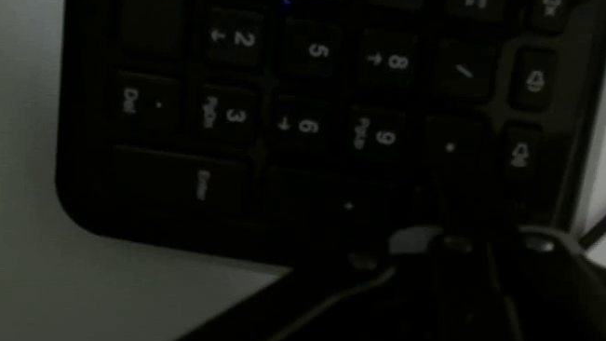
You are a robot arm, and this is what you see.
Measure pixel [363, 290] to pixel [21, 12], straight line. Give it in millimetres. Number only. -> 125
How far does the camera sit from pixel [57, 212], in millimetres? Number only. -> 197
Given 70 millimeters, is pixel [60, 84] nearer the camera than that? (yes/no) -> No.
I need to know which is nearer the camera, pixel [403, 74] or pixel [363, 290]. -> pixel [363, 290]
How far is pixel [21, 12] from where the picture was taken, in millimetres? Number only. -> 182
